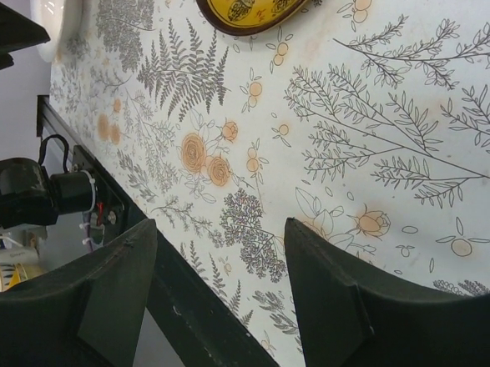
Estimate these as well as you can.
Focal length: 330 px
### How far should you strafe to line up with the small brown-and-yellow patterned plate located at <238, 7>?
1.2 centimeters right

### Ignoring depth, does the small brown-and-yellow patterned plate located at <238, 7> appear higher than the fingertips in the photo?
yep

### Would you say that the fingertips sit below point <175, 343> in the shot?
nope

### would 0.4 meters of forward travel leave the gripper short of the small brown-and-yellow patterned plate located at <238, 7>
nope

